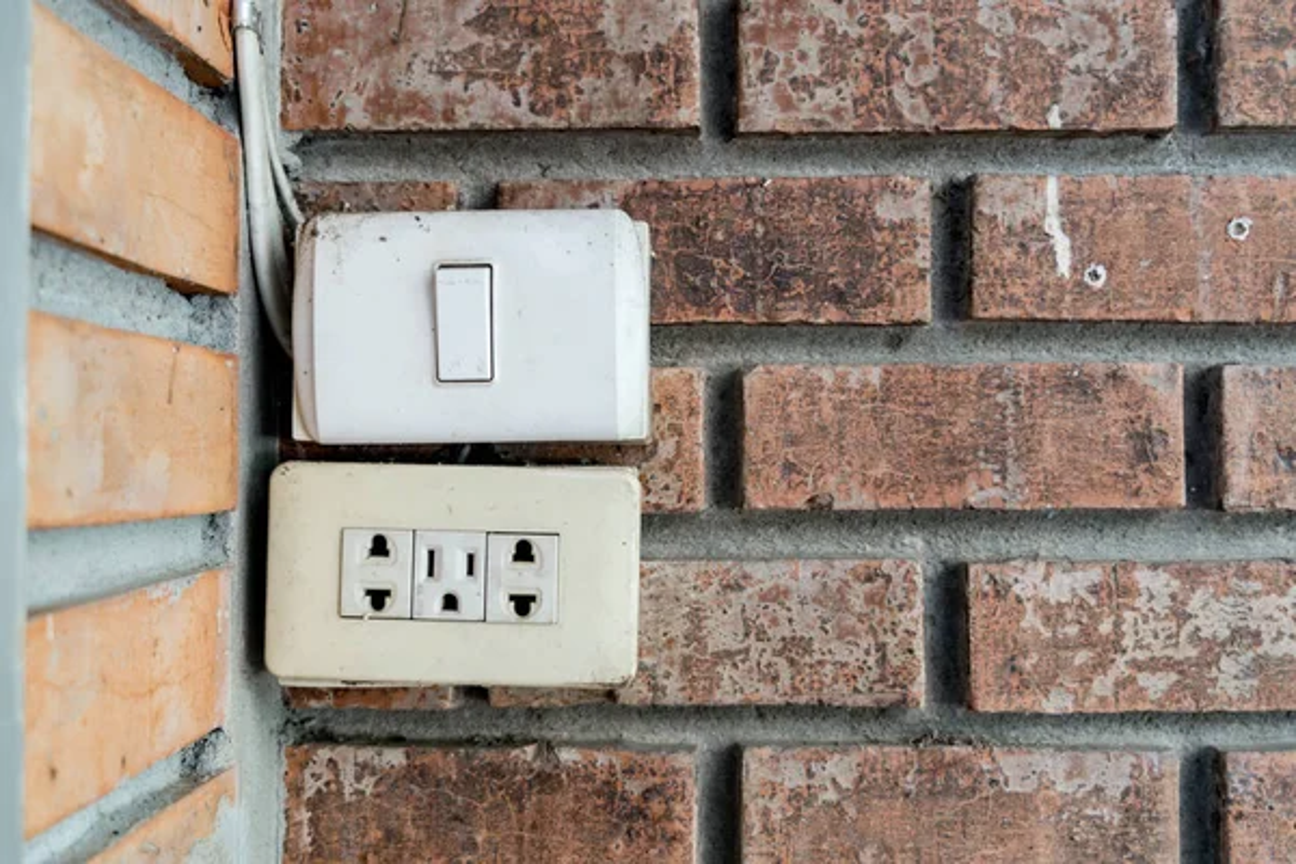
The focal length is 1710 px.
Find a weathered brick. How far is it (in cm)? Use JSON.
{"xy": [964, 437], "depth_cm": 61.0}
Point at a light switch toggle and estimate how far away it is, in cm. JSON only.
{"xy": [465, 322], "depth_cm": 56.4}
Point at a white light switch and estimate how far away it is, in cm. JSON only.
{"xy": [474, 327], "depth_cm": 56.4}
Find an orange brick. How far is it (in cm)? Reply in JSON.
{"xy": [119, 690], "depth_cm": 51.9}
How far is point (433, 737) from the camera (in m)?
0.62
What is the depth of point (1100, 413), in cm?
61.0
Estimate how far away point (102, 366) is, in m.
0.51
